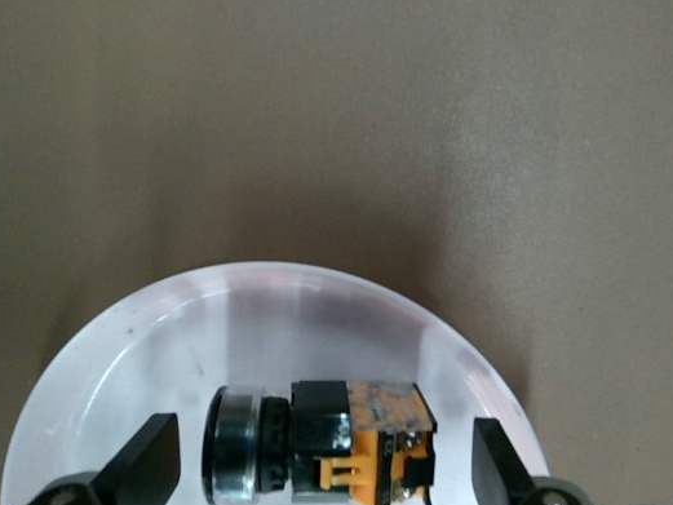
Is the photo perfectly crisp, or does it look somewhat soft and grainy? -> It looks somewhat soft and grainy.
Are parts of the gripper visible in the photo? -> Yes, dark gripper fingers are visible near the bottom.
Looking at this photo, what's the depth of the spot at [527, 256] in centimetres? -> 16.7
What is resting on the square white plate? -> The plate is round rather than square, and a black and orange device with a silvery ring is on it.
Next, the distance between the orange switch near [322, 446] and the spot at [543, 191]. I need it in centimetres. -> 10.8
